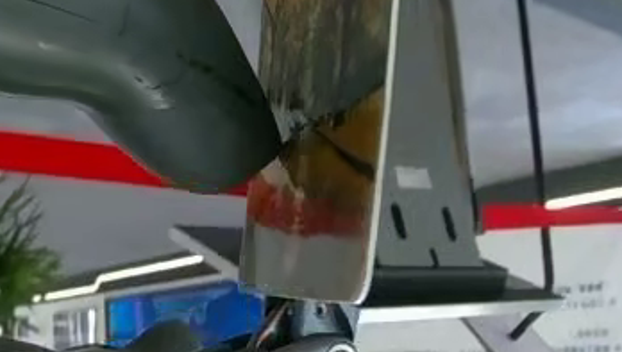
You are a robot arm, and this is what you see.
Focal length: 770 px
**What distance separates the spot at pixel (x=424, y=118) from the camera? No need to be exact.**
Roughly 115 cm

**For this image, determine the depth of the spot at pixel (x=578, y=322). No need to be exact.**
Roughly 546 cm

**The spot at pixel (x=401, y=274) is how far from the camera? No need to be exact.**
Roughly 98 cm

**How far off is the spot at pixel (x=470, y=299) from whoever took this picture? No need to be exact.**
Roughly 105 cm

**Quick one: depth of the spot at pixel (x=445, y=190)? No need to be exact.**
Roughly 112 cm

